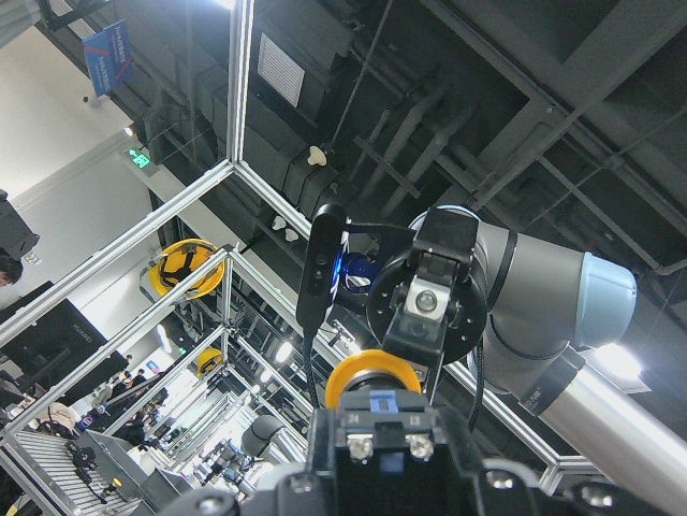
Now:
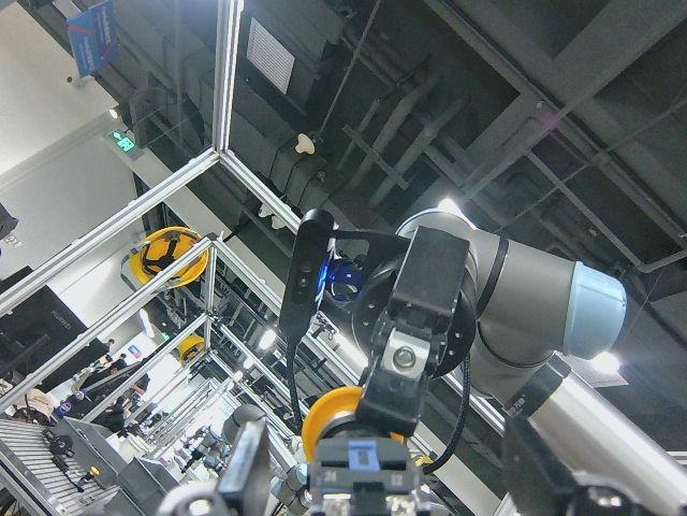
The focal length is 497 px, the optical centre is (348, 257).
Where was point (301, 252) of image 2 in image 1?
moved
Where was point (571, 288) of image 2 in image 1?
moved
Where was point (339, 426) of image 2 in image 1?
moved
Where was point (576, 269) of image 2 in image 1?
moved
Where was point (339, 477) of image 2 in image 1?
moved
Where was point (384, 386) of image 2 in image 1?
moved
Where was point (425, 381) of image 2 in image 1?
moved
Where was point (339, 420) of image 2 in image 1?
moved
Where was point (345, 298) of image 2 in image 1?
moved
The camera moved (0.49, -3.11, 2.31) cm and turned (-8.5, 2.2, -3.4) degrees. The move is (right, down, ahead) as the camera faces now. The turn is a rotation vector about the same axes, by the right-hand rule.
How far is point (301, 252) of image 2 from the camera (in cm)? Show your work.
In image 1: it moved, so can't triangulate
Depth ≈ 30.3 cm
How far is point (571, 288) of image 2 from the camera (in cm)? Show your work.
In image 1: it moved, so can't triangulate
Depth ≈ 34.7 cm
